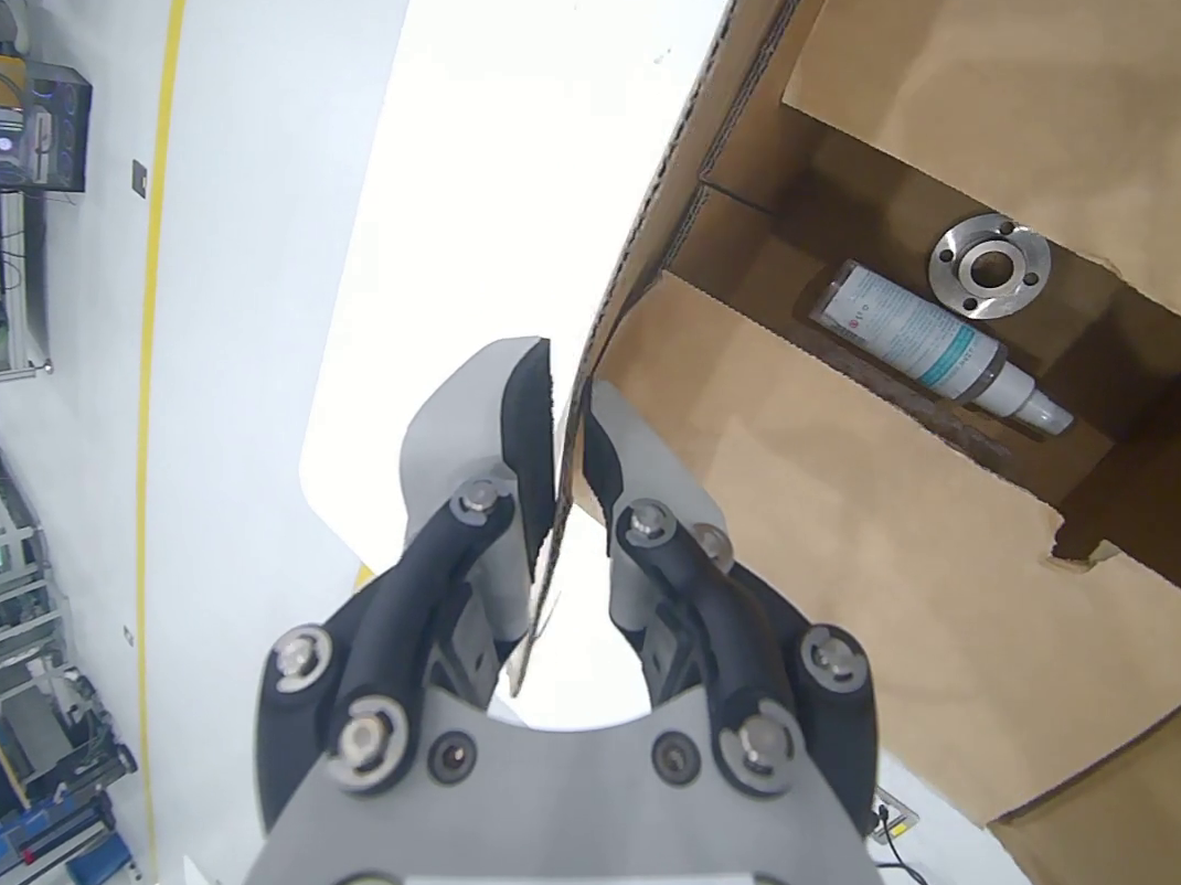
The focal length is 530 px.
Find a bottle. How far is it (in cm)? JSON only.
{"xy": [902, 330], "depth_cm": 27.2}
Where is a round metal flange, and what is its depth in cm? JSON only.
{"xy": [990, 265], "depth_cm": 27.2}
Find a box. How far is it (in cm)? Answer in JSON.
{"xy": [1010, 588], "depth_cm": 17.1}
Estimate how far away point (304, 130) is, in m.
1.42
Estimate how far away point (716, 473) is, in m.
0.20
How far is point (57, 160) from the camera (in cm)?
202.3
